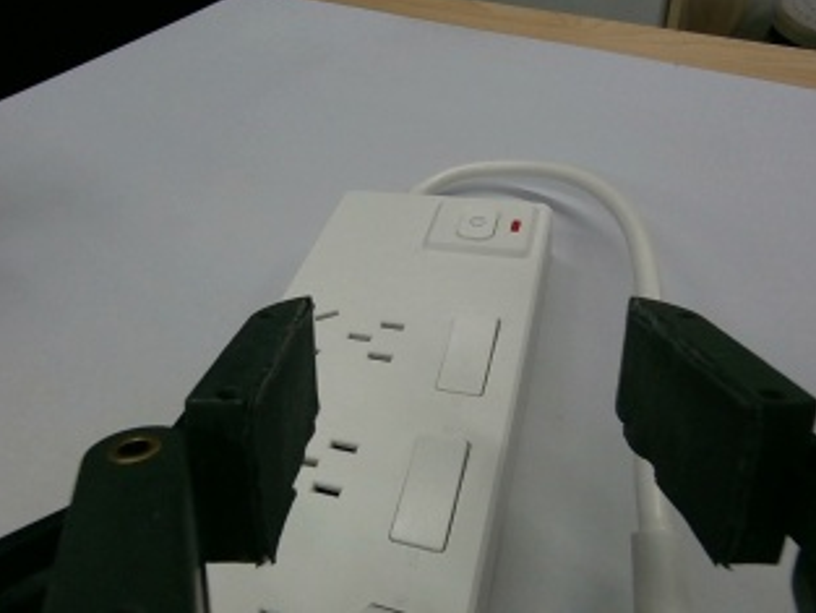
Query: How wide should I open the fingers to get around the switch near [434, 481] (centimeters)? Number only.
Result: 1.4
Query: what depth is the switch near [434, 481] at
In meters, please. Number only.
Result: 0.142
